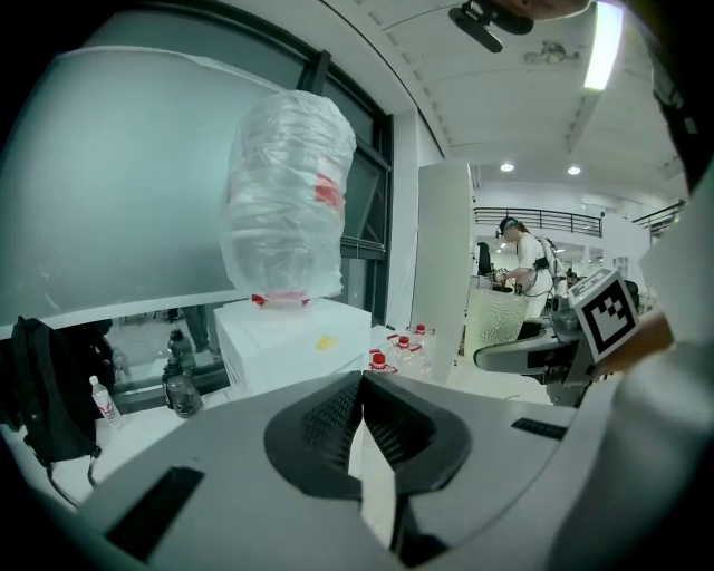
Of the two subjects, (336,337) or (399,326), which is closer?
(336,337)

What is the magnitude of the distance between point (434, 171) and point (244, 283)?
5.280ft

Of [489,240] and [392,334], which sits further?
[489,240]

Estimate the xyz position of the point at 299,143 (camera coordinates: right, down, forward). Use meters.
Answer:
(-0.103, -0.251, 0.234)

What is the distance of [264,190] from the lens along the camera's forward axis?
0.23 m

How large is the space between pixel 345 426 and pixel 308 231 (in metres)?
0.27

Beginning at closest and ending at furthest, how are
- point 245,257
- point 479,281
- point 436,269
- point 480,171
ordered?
point 245,257 < point 436,269 < point 479,281 < point 480,171

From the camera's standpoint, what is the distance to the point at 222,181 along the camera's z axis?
0.59 m

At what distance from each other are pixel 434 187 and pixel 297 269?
4.762 feet

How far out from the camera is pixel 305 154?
0.24 meters

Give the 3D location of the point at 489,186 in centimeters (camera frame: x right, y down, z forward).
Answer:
(511.4, -389.6, 504.7)

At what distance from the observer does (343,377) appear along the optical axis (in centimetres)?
9.5

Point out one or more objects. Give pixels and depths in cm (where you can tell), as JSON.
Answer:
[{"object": "black bag", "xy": [50, 390]}, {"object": "dispenser", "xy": [296, 341], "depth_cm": 24.6}, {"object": "person", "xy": [520, 262]}]

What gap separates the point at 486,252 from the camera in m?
2.24

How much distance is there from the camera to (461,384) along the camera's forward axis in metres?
1.26

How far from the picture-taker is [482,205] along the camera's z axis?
5.37 metres

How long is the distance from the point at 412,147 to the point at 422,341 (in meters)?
1.73

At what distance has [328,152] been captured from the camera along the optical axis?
0.27 metres
